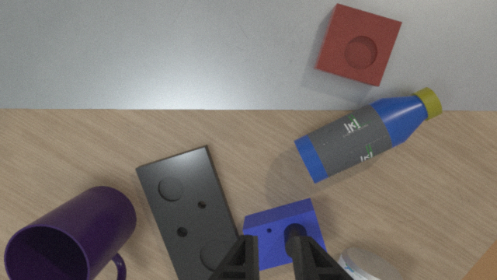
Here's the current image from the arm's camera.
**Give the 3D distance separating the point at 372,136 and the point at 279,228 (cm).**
around 13 centimeters

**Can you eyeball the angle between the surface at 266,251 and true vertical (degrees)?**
around 90°

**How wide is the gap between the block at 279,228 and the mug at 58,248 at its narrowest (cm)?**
around 13 centimeters

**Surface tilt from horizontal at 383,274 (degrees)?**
around 90°

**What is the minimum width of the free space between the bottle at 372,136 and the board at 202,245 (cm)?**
around 9 centimeters

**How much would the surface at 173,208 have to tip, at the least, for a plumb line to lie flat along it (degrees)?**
around 90°

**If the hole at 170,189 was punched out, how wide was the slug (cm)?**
around 3 centimeters

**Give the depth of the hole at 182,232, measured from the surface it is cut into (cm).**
around 1 centimeter

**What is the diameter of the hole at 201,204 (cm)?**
around 1 centimeter

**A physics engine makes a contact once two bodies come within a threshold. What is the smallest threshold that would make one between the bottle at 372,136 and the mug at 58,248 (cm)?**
around 20 centimeters

